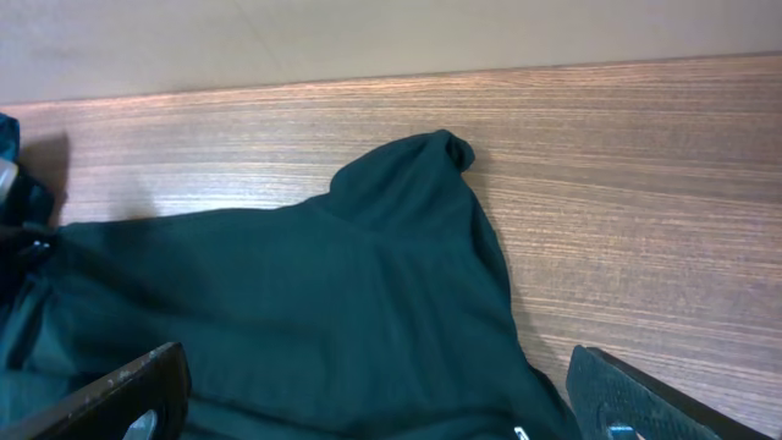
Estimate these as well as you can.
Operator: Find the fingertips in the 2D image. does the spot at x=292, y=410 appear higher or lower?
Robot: The spot at x=292, y=410 is lower in the 2D image.
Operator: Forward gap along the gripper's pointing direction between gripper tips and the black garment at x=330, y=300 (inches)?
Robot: Roughly 8.4 in ahead of the tips.
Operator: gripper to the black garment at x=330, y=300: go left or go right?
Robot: That's left.
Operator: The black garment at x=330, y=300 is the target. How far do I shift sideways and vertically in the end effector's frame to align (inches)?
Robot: Shift 2.0 in left and 5.4 in down.
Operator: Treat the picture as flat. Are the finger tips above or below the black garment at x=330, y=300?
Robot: The finger tips appear below the black garment at x=330, y=300 in the picture.
